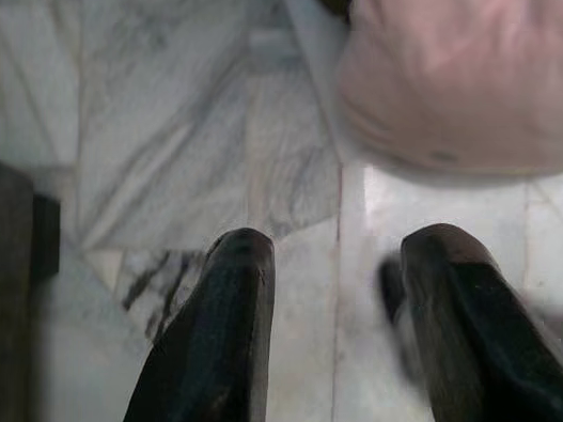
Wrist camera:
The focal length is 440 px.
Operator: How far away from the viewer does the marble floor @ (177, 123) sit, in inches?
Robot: about 27.3in
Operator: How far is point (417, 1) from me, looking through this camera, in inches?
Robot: about 12.7in
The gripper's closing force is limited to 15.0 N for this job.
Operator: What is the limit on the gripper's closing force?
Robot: 15.0 N
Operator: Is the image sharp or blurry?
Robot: Blurry, especially at the right
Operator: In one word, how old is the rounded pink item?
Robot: Unknown
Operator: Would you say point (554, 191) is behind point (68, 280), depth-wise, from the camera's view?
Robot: no
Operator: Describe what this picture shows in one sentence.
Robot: Two dark gripper fingers point over a grey and white marble floor, with a rounded pink shape that looks like fabric at the upper right and a dark object at the left edge.
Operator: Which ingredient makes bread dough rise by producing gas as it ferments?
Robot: Yeast
